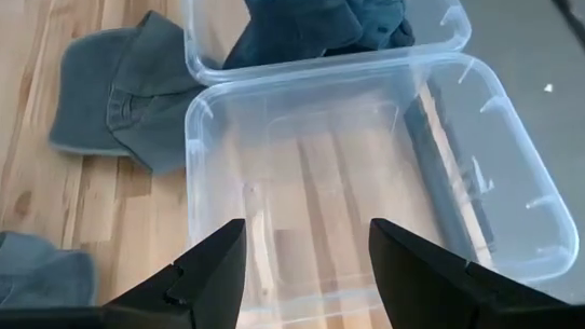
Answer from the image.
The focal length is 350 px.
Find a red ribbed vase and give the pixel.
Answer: not visible
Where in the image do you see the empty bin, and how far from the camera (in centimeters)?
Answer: column 382, row 182, 42.0 cm
